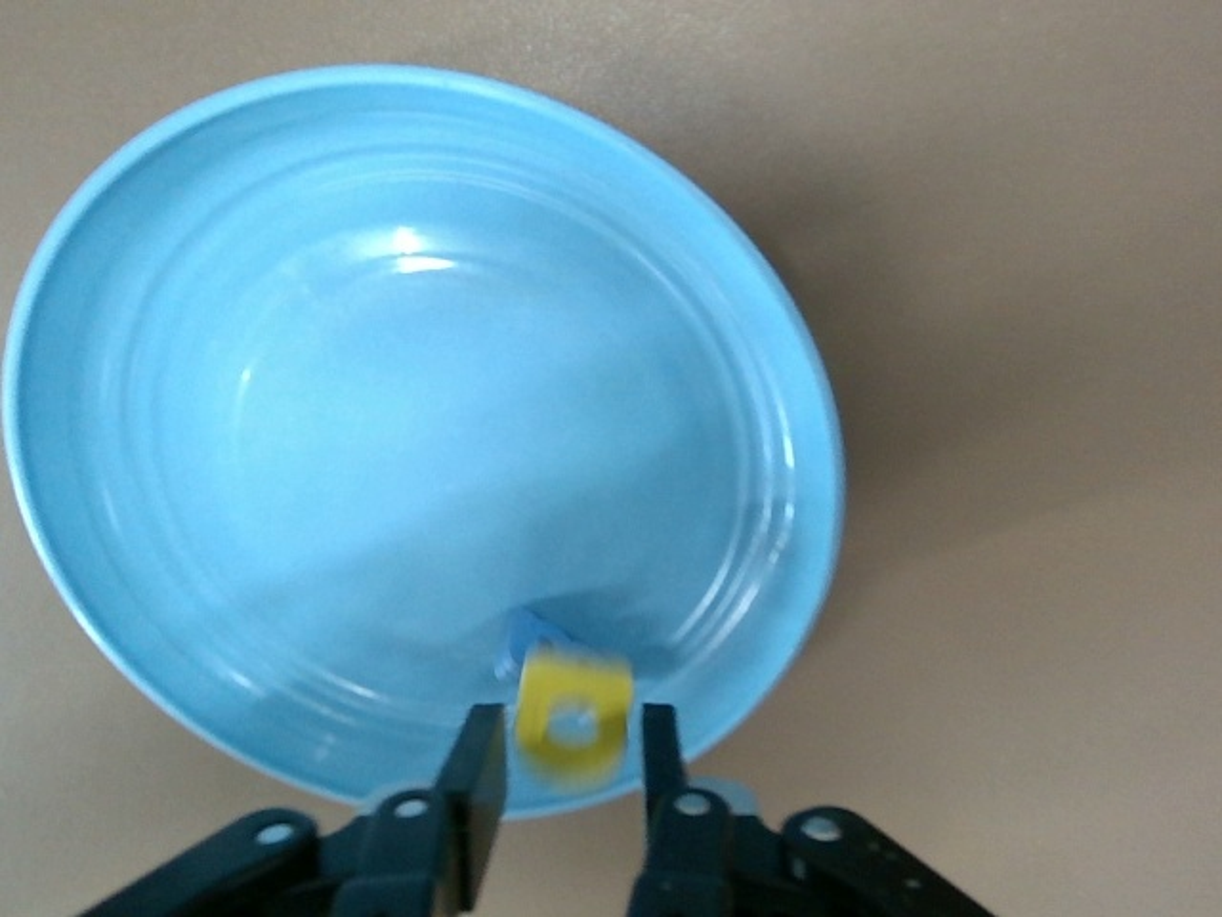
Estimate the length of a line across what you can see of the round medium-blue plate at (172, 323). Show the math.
Real span: about 19.0 cm
Opposite edges: (14, 485), (822, 366)
Span in the image = sqrt((822 - 14)^2 + (485 - 366)^2) = 817 px
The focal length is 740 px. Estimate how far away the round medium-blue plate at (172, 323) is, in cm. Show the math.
Depth = focal length * real span / span in the image = 740 * 19.0 / 817 = 17.2 cm
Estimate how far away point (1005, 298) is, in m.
0.177
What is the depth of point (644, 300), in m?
0.171
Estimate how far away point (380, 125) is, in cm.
15.4
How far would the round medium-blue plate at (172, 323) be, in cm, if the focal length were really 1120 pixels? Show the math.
Depth = focal length * real span / span in the image = 1120 * 19.0 / 817 = 26.0 cm
